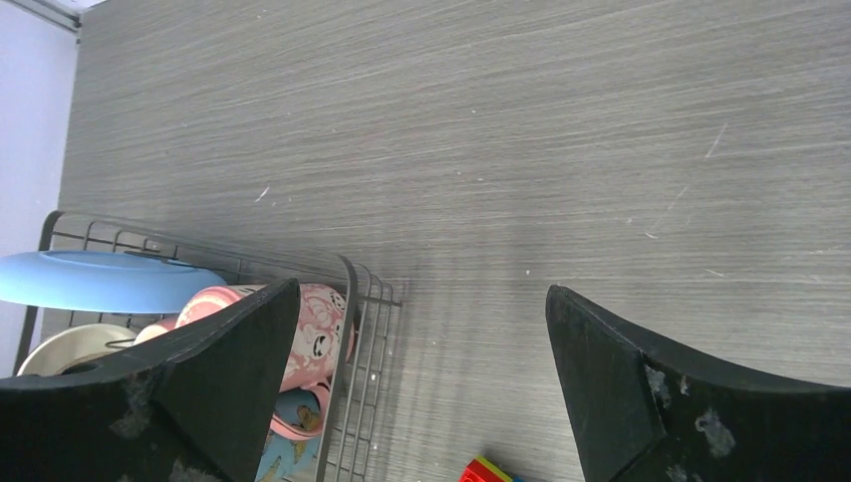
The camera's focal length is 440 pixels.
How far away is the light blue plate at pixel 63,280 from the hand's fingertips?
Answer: 32.1 cm
